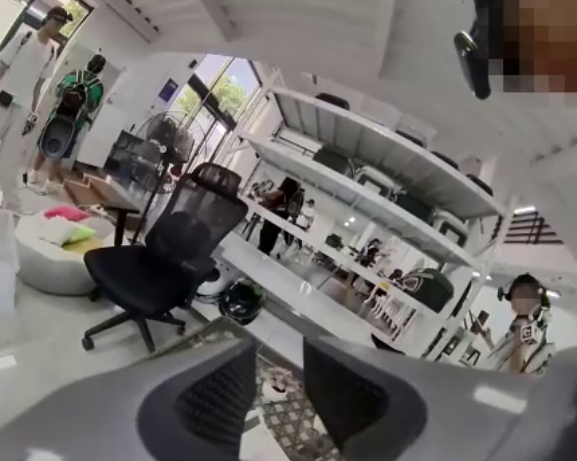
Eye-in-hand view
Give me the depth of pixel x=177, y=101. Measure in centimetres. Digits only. 388.2
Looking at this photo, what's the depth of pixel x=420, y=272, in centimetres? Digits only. 123.3
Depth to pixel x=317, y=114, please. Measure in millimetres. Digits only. 1443
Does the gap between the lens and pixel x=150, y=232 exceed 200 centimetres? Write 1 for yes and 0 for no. 0
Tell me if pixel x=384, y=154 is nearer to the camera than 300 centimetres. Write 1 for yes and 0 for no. 1
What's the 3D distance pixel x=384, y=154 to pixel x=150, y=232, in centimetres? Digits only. 175.8
